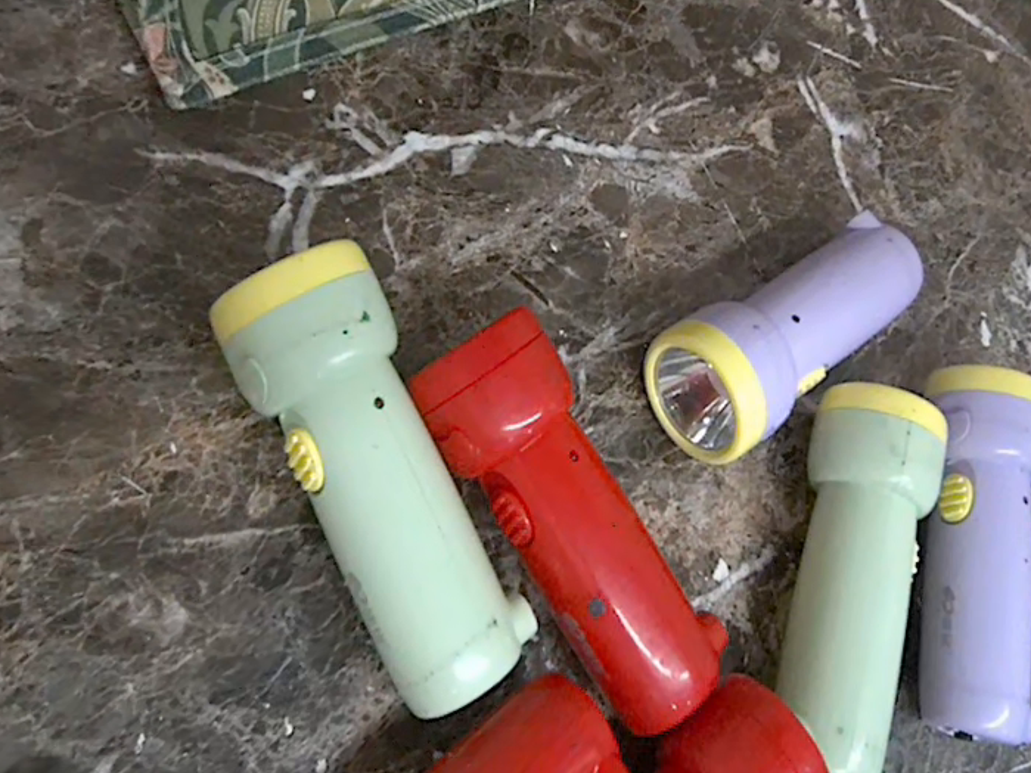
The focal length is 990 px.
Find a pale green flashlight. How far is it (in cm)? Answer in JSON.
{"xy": [372, 502], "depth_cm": 26.1}
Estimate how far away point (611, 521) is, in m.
0.289
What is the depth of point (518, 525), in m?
0.285
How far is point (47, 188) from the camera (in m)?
0.285
